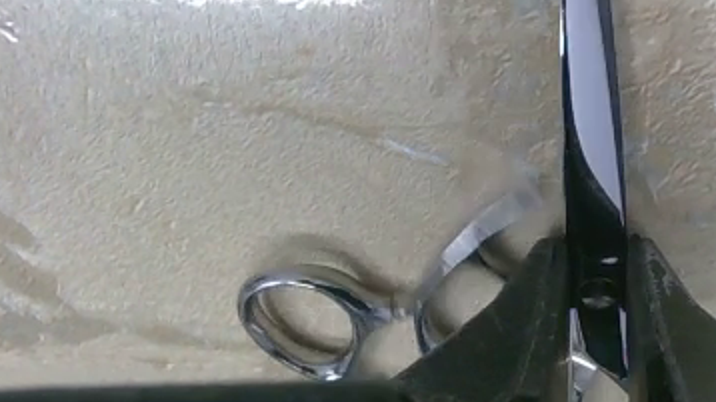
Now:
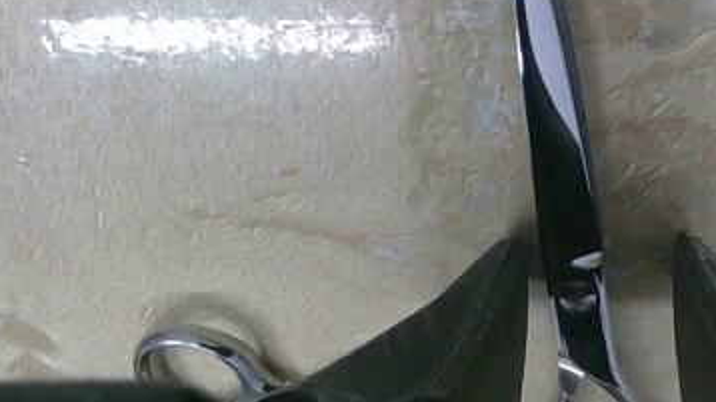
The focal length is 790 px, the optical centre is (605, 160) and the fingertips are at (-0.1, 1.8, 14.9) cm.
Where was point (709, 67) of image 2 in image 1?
out of view
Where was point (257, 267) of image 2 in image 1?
[261, 158]
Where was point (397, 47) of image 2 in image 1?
out of view
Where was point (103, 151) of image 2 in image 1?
[96, 17]
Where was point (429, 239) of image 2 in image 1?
[452, 134]
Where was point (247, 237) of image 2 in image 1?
[252, 123]
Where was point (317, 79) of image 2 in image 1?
out of view
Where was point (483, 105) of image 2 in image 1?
out of view
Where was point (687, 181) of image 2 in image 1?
out of view
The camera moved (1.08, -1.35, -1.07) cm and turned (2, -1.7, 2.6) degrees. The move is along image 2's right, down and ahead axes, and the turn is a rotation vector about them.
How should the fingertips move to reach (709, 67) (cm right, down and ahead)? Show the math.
Match in image 1: out of view, so can't triangulate
Depth ~ 13.3 cm
Right of the camera = (x - centre x) * depth / focal length = (709 - 605) * 13.3 / 790 = 1.8 cm
Down from the camera = (y - centre y) * depth / focal length = (67 - 160) * 13.3 / 790 = -1.6 cm
Offset = (right, down, depth) - fingertips = (1.8, -1.6, 13.3) - (-0.1, 1.8, 14.9) = (1.9, -3.4, -1.6) cm
Between the fingers? no
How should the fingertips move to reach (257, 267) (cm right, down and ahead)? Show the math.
Match in image 1: (261, 158)
Lens distortion: small
With the camera's turn undone = (261, 158) rotated by (-2, 1.7, -2.6) degrees = (289, 200)
Parallax in y = 200 - 267 = -67 px
Pixels from centre = 200 - 160 = 40 px
Depth = (focal length * move down - pixels from centre * move ahead) / parallax = (790 * (-1.35) - 40 * (-1.07)) / (-67) = (-1066.5 - (-42.8)) / (-67) = -1023.7 / (-67) = 15.3 cm
Right of the camera = (x - centre x) * depth / focal length = (257 - 605) * 15.3 / 790 = -6.7 cm
Down from the camera = (y - centre y) * depth / focal length = (267 - 160) * 15.3 / 790 = 2.1 cm
Offset = (right, down, depth) - fingertips = (-6.7, 2.1, 15.3) - (-0.1, 1.8, 14.9) = (-6.6, 0.3, 0.4) cm
Between the fingers? no
